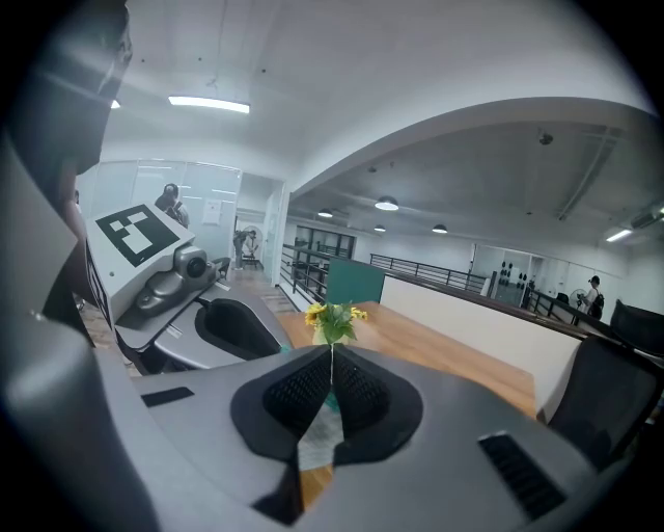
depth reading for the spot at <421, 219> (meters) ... 4.6
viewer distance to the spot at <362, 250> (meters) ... 5.5
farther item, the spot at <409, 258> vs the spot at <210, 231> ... spot at <409, 258>
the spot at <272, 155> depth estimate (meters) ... 2.6
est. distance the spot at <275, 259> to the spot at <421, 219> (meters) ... 4.5
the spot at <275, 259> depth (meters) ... 3.2
